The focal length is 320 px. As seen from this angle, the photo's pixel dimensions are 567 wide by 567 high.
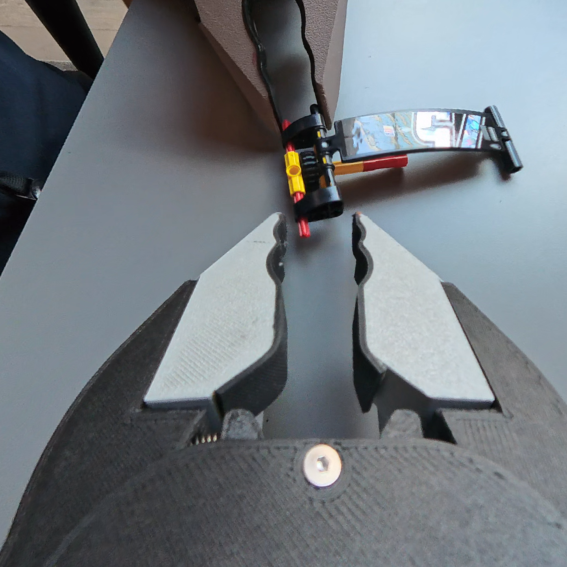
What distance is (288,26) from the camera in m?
0.194

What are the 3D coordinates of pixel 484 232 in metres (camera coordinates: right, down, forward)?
(0.101, -0.027, 0.144)

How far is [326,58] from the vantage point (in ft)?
0.449

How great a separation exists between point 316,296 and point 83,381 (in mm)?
119

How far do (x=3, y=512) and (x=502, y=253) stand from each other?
0.829ft

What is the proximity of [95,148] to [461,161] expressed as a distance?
217 millimetres

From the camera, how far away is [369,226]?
0.382 ft

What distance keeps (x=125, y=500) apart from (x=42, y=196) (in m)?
0.209

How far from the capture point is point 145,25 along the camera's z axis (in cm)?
21.9

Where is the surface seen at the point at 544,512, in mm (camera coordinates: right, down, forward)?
(38, 32, 45)

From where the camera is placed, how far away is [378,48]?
17.7cm

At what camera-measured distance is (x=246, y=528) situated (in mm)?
49

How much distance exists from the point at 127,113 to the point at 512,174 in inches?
9.13

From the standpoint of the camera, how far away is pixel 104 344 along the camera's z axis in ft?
0.572

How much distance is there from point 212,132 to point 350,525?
19.7 centimetres

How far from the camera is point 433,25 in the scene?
173mm

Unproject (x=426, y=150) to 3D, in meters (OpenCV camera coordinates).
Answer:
(0.069, -0.065, 0.137)

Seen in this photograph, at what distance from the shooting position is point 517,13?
6.39 inches
